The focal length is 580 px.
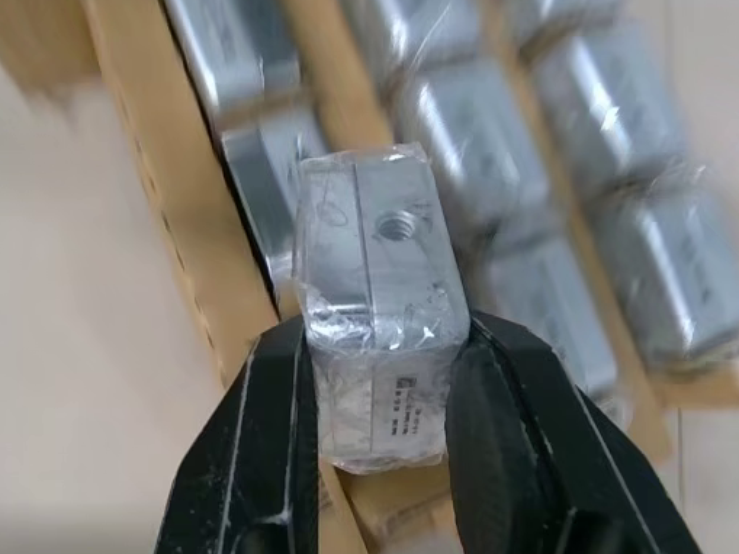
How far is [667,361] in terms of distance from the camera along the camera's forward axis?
0.150m

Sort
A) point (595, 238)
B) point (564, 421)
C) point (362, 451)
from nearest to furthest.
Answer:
point (564, 421) < point (362, 451) < point (595, 238)

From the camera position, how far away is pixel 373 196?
98 millimetres

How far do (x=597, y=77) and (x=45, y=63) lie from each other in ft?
0.472

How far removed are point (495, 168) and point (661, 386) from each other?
0.246 ft

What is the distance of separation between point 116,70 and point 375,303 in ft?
0.301

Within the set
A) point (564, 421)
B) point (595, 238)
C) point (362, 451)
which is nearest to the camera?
point (564, 421)

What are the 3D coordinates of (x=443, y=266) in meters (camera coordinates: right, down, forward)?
(0.011, -0.002, 0.091)

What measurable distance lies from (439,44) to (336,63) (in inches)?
1.04

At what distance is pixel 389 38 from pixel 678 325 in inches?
3.93

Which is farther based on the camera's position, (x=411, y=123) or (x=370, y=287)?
(x=411, y=123)

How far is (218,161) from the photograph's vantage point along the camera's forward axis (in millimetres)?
134

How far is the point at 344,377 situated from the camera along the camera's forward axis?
0.090 meters

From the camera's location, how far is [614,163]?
149 millimetres

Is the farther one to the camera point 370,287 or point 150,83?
point 150,83

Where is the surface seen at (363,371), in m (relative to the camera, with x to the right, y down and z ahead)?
(-0.001, 0.015, 0.089)

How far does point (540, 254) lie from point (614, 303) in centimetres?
3.1

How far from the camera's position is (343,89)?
147 mm

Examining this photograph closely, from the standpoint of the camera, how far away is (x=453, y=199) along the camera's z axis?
0.447 feet

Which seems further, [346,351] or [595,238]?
[595,238]

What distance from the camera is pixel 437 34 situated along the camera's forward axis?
0.141 metres

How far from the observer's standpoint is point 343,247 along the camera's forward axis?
92 mm

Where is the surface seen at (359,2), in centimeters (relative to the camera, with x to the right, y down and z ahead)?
(-0.3, -6.9, 14.4)
